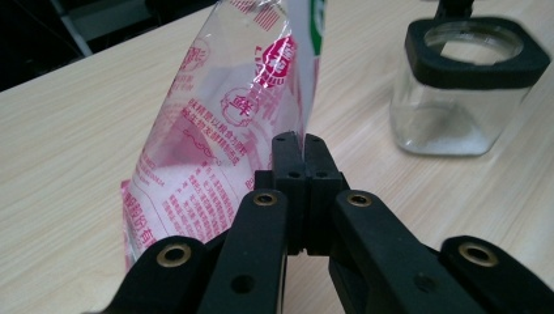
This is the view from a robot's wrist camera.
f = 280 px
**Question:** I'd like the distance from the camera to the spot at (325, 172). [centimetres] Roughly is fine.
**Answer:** It's roughly 8 centimetres from the lens.

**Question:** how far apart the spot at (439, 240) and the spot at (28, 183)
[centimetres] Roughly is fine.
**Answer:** 34 centimetres or so.

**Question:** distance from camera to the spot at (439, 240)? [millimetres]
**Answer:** The camera is 185 millimetres from the spot at (439, 240).

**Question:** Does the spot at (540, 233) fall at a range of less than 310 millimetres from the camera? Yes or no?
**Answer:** yes

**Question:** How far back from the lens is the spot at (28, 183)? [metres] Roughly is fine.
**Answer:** The depth is 0.26 metres.

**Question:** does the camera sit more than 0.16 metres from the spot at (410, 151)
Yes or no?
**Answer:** yes

